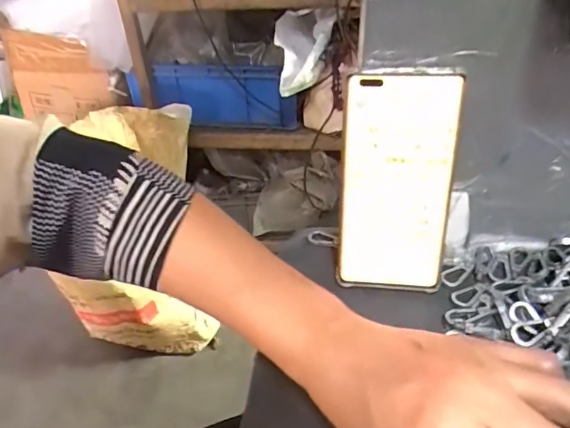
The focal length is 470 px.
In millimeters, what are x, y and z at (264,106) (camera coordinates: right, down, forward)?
(-48, -257, 1119)

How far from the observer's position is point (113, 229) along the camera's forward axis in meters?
0.274

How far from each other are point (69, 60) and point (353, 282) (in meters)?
0.946

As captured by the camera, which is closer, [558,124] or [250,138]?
[558,124]

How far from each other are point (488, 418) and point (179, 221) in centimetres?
18.9

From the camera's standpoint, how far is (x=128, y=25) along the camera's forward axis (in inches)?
33.12

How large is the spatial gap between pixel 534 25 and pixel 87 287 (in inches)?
38.05

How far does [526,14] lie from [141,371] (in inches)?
43.46

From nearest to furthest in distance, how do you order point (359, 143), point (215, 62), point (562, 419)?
point (562, 419) → point (359, 143) → point (215, 62)

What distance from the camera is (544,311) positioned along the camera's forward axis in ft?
1.042

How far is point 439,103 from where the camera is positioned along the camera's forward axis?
30.3 centimetres

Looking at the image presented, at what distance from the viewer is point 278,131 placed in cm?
117.3

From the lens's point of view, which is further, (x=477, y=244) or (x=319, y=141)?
(x=319, y=141)

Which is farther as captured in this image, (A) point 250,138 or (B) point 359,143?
(A) point 250,138

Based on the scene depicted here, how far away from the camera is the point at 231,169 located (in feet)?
4.146

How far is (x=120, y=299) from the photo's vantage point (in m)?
1.025

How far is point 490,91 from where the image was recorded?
31.2cm

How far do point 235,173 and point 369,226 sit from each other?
0.965 metres

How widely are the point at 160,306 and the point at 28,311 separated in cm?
43.1

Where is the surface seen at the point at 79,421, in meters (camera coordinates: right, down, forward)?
(-0.471, 0.476, 1.074)

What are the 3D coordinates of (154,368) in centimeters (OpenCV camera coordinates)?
(-31.6, 37.5, 113.4)

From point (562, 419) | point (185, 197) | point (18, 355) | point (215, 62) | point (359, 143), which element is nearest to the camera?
point (562, 419)

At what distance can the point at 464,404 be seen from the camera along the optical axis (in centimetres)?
19.7
